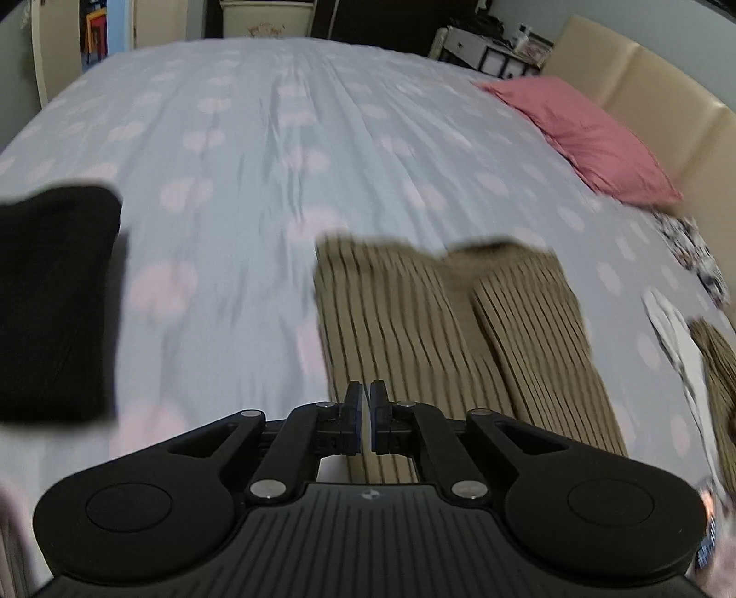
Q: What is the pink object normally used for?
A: Resting your head on
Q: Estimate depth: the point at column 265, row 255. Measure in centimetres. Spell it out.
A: thirty-four centimetres
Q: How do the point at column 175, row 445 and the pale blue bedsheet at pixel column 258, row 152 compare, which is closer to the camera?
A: the point at column 175, row 445
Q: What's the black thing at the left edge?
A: It's a black, soft-looking object with rounded corners, lying on the bed.
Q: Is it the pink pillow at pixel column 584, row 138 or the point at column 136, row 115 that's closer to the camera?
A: the point at column 136, row 115
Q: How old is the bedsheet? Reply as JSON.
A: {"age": null, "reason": "can't tell from the photo"}
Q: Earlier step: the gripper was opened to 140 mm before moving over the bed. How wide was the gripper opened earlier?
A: 140 mm
